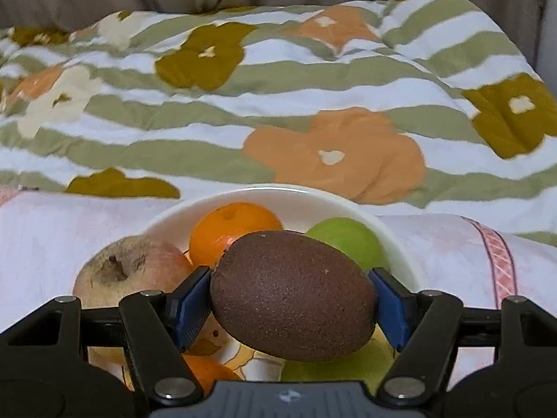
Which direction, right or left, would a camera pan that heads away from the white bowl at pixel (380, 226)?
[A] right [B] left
B
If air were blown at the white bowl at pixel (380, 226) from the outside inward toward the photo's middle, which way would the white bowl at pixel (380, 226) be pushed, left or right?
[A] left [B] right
A
